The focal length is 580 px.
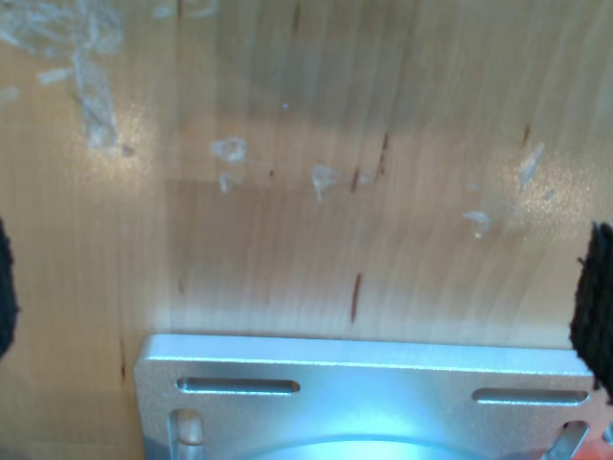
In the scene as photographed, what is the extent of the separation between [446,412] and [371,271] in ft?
0.161

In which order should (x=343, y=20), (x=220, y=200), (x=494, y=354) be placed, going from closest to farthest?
(x=343, y=20) < (x=220, y=200) < (x=494, y=354)

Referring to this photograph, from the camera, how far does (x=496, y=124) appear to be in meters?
0.115

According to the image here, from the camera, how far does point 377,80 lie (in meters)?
0.110

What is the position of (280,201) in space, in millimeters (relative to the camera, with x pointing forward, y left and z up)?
(125, 7, 6)

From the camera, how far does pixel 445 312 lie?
14.4 centimetres

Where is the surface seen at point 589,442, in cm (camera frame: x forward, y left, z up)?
(16.6, -7.8, -6.1)

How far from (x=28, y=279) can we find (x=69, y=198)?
2.6 cm

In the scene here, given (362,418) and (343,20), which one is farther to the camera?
(362,418)

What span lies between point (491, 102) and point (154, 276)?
0.083 meters

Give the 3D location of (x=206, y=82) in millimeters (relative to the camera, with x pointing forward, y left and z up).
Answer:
(109, 20, 27)

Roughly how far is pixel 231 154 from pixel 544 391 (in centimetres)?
10.4

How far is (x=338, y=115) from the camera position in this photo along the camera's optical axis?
113 mm

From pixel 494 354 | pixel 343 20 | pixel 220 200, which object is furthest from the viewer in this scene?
pixel 494 354

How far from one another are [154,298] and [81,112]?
0.158ft

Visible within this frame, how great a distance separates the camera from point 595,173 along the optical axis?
12.2cm

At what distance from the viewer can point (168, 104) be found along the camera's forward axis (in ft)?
0.367

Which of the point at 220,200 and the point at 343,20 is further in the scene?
the point at 220,200

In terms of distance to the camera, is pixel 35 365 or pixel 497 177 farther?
pixel 35 365

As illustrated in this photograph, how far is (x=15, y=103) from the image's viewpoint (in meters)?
0.111

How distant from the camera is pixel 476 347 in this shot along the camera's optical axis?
15.1 cm

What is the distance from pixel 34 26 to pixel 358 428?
12.3 cm

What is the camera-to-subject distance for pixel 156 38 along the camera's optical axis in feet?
0.343
